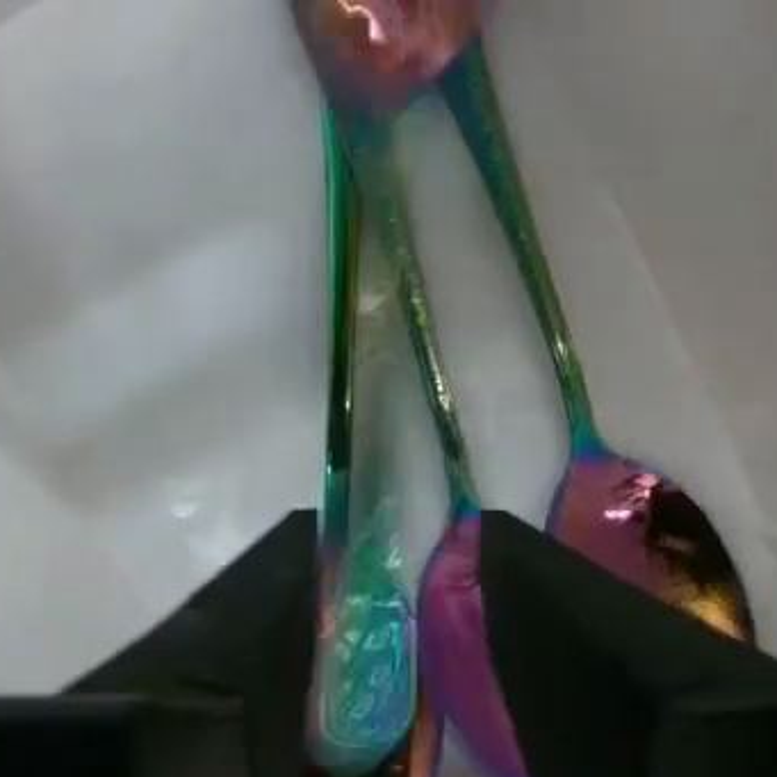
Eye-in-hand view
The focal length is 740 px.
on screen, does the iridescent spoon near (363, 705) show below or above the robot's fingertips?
below
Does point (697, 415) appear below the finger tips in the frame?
no
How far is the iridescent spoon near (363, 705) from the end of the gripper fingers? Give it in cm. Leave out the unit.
5
